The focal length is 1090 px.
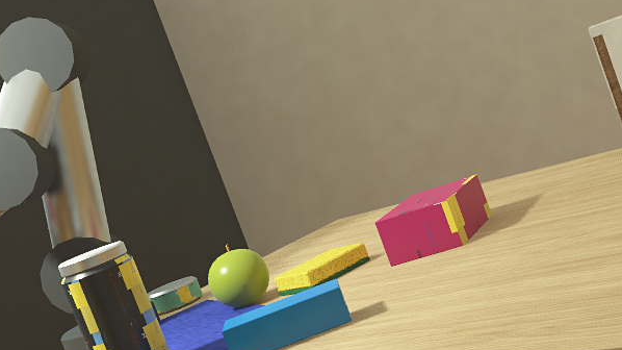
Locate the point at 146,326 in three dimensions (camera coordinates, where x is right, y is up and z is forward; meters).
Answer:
(-0.182, -0.167, 1.208)

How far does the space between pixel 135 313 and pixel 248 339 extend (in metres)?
0.155

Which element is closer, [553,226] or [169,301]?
[553,226]

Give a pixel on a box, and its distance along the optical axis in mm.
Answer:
(434, 221), 1322 mm

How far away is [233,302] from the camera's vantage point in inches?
56.72

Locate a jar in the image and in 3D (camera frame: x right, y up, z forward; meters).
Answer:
(115, 317), at (-0.212, -0.154, 1.192)

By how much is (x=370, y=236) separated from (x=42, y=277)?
1.613 feet

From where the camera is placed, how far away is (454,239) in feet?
4.319

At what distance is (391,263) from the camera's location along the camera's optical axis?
135.5cm

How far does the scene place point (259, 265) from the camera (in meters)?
1.446

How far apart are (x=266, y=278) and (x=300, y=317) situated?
1.112 feet

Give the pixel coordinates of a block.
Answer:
(286, 322)

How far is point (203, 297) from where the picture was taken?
171.3 cm

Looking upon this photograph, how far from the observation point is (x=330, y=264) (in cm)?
141.9

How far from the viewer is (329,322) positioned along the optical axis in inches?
44.00

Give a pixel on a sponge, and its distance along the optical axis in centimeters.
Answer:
(321, 269), 140.9 centimeters

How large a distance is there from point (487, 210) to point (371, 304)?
327 mm

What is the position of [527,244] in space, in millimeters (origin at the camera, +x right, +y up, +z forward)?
(236, -75, 1179)

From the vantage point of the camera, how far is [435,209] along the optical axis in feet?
4.325
